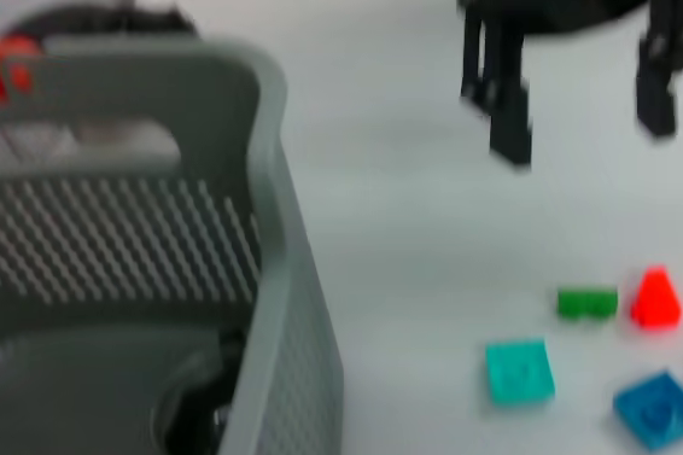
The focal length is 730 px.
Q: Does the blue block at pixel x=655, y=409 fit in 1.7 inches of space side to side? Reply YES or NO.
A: YES.
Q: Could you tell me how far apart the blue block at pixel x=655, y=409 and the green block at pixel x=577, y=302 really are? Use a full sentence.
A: The segment joining the blue block at pixel x=655, y=409 and the green block at pixel x=577, y=302 has a length of 2.9 inches.
